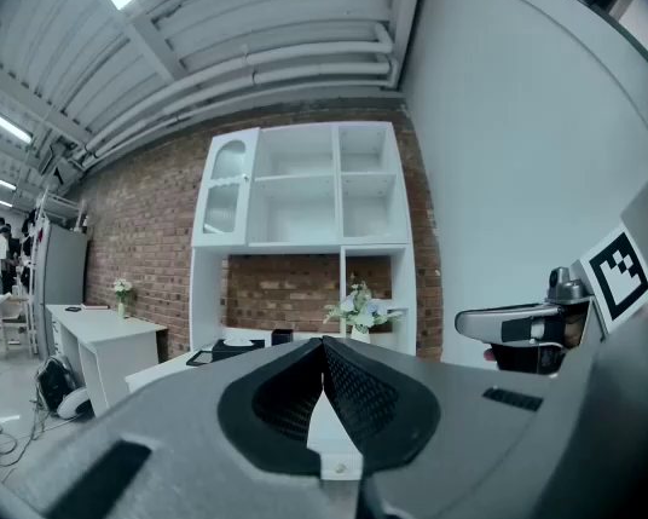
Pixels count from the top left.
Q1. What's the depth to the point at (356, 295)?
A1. 26.2 inches.

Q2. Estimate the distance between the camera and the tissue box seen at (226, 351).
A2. 22.9 inches.

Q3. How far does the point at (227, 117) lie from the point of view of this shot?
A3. 47.1 inches.

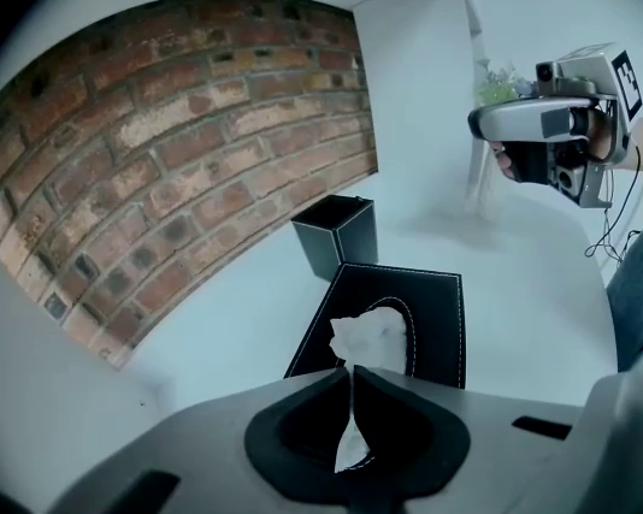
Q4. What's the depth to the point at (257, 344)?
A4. 8.9 inches.

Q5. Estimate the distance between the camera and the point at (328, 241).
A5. 8.8 inches.

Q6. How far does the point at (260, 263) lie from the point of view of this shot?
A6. 12.1 inches.

